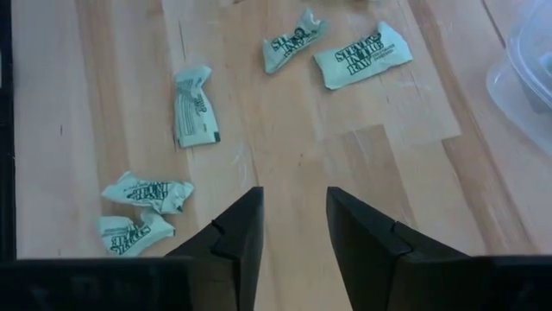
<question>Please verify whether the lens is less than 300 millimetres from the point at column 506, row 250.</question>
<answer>Yes</answer>
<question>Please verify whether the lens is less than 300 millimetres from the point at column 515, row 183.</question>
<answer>Yes</answer>
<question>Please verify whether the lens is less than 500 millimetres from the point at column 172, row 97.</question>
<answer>Yes</answer>
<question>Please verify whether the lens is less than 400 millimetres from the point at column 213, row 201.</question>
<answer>Yes</answer>
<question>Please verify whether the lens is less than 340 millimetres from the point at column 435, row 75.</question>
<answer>Yes</answer>
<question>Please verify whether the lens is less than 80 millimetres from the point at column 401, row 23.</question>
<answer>No</answer>
